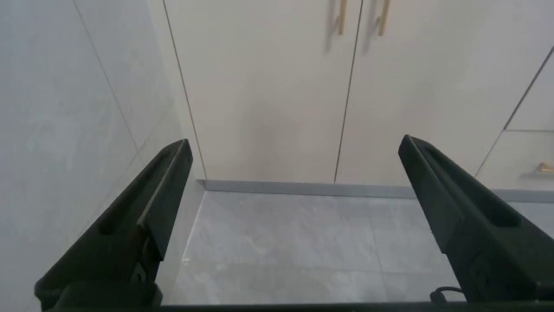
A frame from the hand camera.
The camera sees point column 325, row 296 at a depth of 716 mm.
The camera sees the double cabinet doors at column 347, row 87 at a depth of 662 mm.
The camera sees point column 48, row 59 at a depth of 360 mm.
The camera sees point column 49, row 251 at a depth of 372 mm.
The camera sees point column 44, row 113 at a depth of 359 mm.
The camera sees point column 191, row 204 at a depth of 874 mm.
